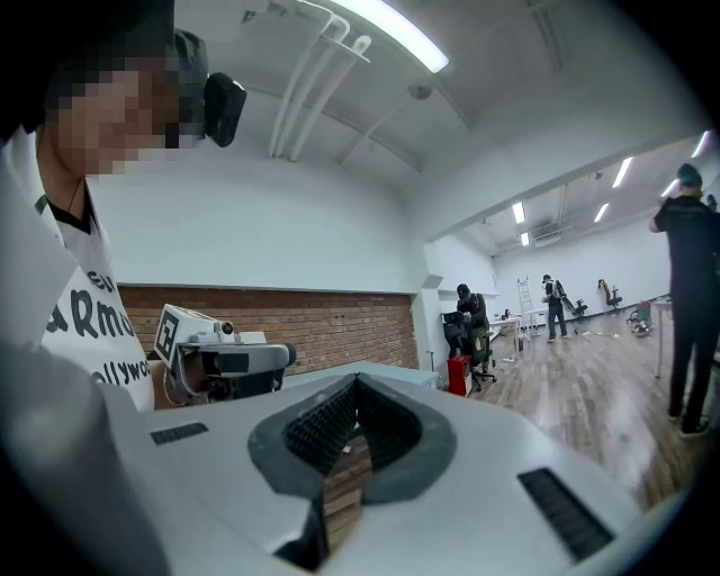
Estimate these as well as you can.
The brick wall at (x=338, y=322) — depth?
154 cm
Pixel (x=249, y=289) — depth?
115 cm
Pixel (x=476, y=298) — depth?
220 cm
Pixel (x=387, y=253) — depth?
194 cm
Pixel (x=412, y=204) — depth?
226 cm
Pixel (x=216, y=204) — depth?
99 cm
